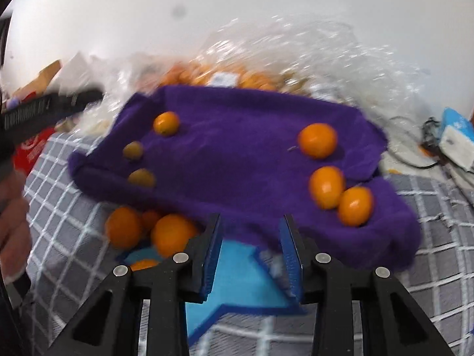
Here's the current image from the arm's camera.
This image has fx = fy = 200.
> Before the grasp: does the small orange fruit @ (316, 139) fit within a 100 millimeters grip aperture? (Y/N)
Y
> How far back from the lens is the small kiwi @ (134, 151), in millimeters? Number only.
218
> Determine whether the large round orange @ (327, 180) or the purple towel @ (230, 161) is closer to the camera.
large round orange
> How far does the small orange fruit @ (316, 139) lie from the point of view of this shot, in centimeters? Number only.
21.0
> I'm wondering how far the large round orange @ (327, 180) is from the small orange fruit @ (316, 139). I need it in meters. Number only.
0.056
